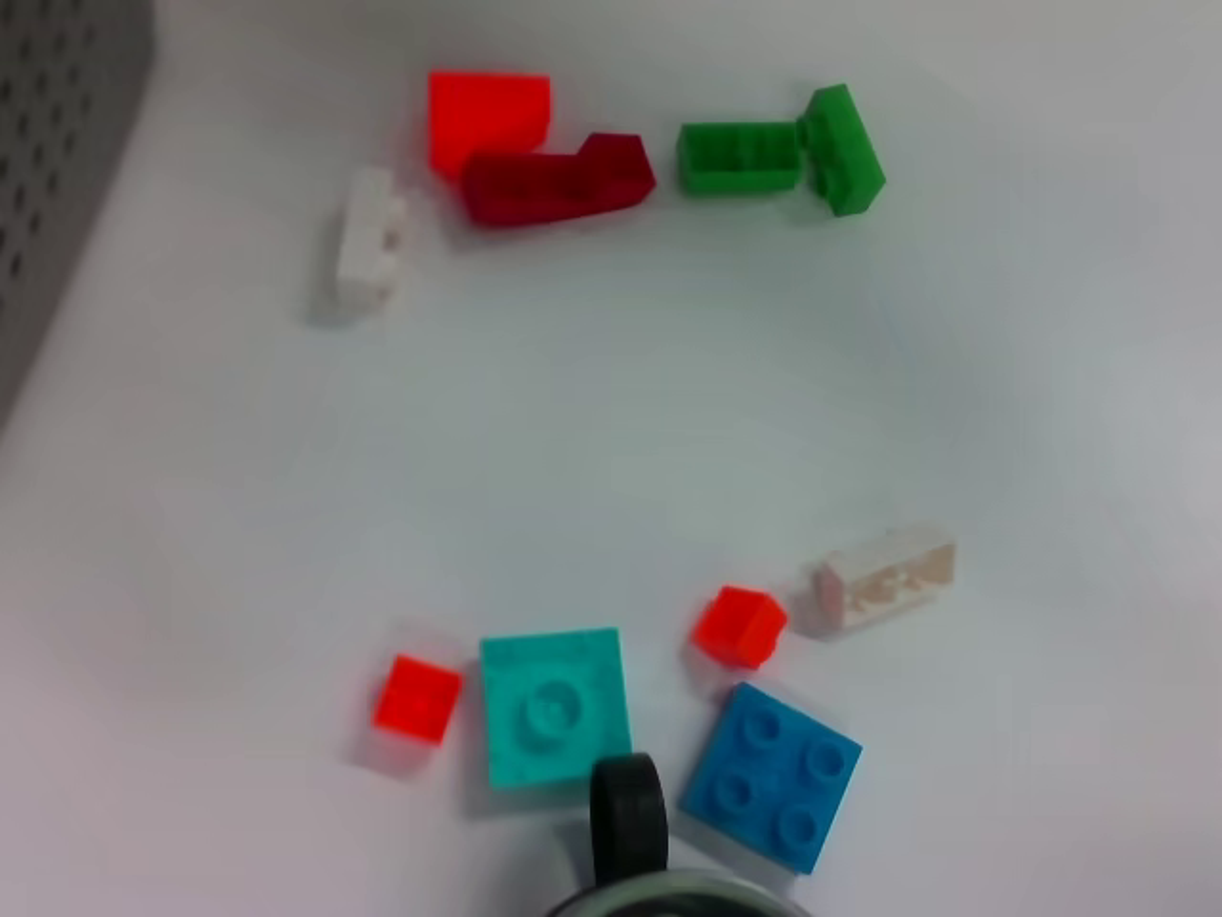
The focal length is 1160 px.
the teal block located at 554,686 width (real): 3.0 centimeters
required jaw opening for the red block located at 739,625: 1.8 centimeters
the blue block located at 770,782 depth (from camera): 25.7 centimeters
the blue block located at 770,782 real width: 3.1 centimeters
